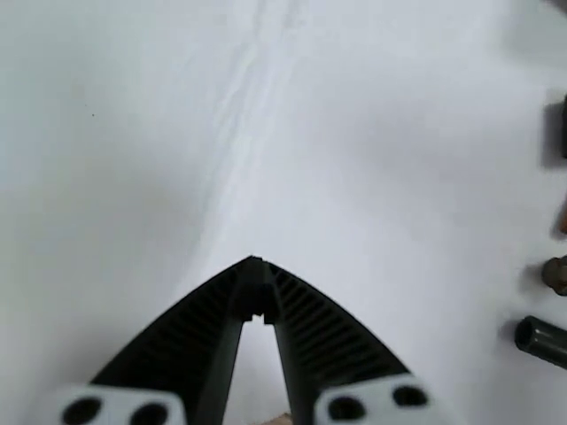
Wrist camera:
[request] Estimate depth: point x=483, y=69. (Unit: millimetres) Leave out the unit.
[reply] 231
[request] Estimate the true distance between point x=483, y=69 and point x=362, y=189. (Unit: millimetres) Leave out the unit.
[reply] 99
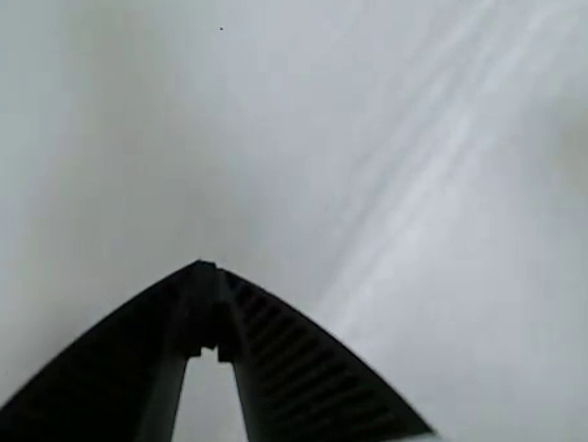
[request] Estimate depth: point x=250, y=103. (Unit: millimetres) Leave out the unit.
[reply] 208
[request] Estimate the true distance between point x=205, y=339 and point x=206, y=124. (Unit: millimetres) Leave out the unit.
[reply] 105
